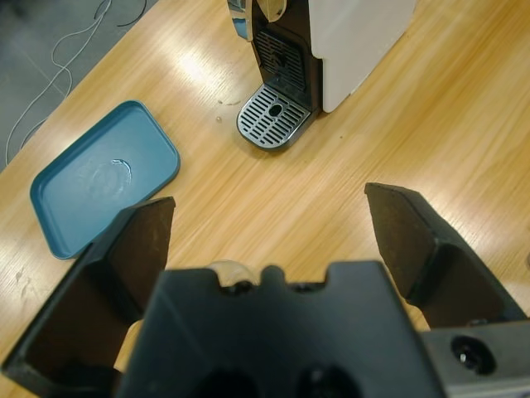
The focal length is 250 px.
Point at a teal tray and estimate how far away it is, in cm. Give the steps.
Position in the image: (104, 177)
Edges: (41, 226), (161, 129)
Size in the image = √((161 - 41)² + (226 - 129)²) = 154 px
Physical size ≈ 24.3 cm
Distance = focal length × physical size / size in the image = 250 × 24.3 / 154 = 39.4 cm
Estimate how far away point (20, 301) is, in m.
0.364
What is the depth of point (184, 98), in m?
0.389
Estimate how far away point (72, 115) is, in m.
0.429
